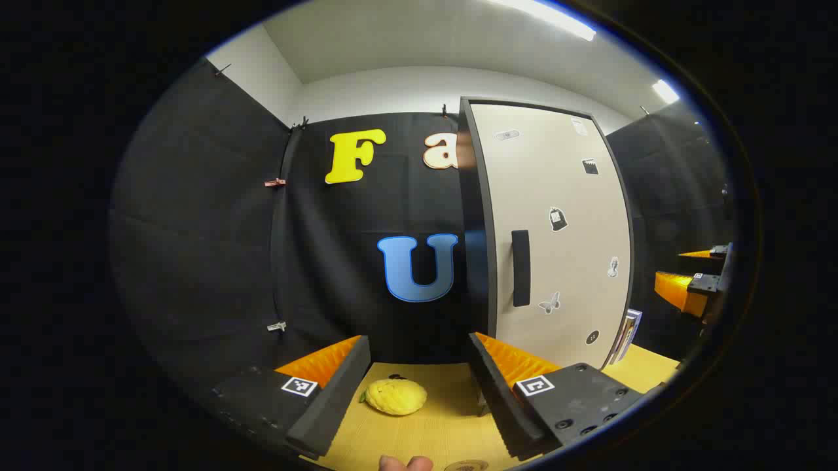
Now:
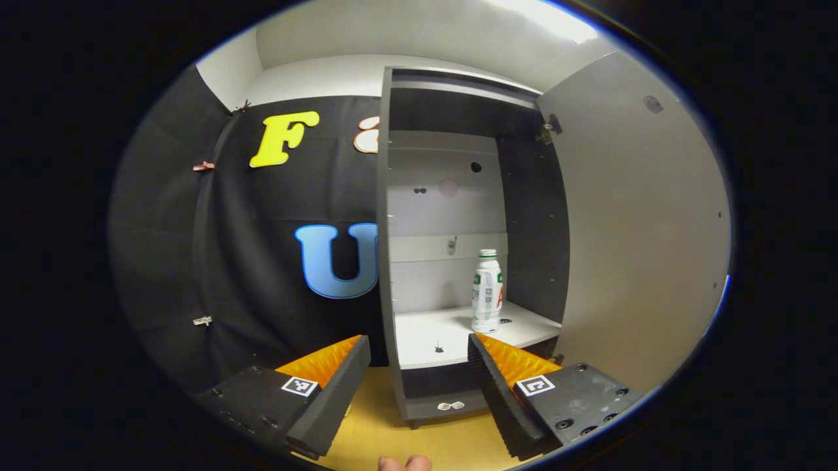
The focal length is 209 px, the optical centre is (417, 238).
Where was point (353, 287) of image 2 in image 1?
[430, 291]
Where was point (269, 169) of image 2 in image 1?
[346, 185]
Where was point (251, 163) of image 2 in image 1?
[327, 180]
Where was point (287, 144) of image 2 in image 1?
[359, 161]
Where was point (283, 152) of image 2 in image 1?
[357, 169]
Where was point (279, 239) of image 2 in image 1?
[362, 250]
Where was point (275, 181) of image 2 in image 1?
[354, 197]
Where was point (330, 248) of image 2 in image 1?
[410, 257]
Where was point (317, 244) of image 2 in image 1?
[398, 254]
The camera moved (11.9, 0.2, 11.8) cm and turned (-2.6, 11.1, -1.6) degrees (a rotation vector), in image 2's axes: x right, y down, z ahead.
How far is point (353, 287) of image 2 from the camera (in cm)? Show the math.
In image 1: (430, 291)
Lens distortion: too large to triangulate
Depth by eye ≈ 66.9 cm
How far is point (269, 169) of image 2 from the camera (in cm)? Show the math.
In image 1: (346, 185)
Lens distortion: too large to triangulate
Depth by eye ≈ 60.4 cm
